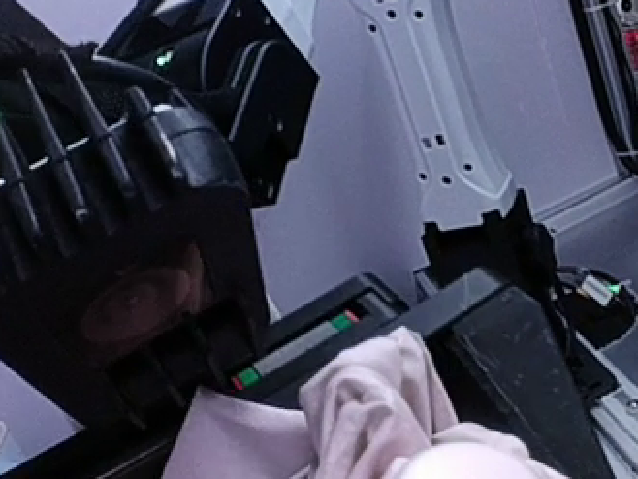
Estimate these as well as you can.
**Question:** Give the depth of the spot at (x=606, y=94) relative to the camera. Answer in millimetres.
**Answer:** 713 millimetres.

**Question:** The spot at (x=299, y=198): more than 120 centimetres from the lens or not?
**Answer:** No.

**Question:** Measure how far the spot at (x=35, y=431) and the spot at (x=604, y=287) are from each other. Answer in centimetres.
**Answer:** 65.4 centimetres.

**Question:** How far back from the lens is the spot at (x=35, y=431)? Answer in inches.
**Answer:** 30.1 inches.

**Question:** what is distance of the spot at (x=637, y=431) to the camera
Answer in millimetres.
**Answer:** 425 millimetres.

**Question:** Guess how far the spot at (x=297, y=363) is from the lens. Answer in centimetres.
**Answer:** 13.7 centimetres.

